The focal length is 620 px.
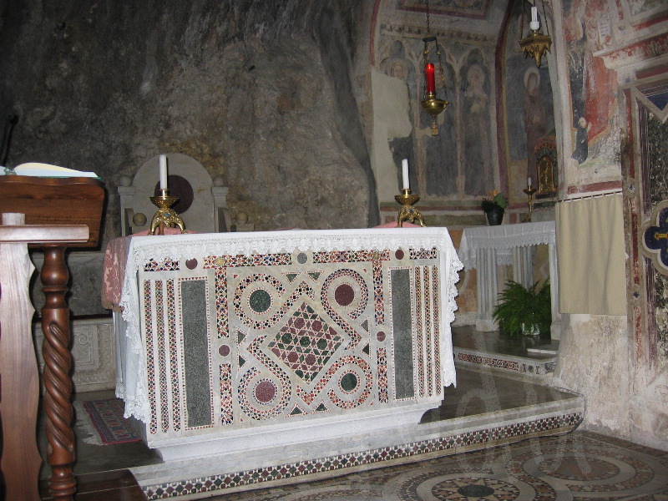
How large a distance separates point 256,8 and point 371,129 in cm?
254

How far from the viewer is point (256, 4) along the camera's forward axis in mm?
8945

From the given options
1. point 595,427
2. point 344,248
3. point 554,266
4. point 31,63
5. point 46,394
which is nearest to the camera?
point 46,394

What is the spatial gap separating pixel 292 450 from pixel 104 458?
108 centimetres

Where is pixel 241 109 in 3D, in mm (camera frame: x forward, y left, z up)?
(9273, 1373, 2094)

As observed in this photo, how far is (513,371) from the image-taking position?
5652mm

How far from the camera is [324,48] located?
9.27 m

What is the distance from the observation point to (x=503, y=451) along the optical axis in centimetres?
418

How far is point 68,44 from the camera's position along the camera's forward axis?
810 centimetres

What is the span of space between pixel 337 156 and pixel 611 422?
18.1 ft

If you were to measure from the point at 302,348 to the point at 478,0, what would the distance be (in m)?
6.72

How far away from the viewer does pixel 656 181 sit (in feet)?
13.9

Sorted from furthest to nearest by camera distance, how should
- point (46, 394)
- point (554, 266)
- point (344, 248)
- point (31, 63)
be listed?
point (31, 63) > point (554, 266) > point (344, 248) > point (46, 394)

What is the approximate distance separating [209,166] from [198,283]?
598 centimetres

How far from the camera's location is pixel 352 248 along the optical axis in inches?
152

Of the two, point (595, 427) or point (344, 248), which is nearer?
point (344, 248)

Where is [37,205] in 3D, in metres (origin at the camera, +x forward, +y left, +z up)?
(1.82, 0.87, 0.13)

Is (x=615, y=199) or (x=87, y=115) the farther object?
(x=87, y=115)

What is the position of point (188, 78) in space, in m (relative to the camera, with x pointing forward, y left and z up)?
(8.96, 2.10, 2.47)

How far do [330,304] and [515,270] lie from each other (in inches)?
178

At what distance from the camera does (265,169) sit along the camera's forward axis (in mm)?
9328

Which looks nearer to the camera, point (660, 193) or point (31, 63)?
point (660, 193)

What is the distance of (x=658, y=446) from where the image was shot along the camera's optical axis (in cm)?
418
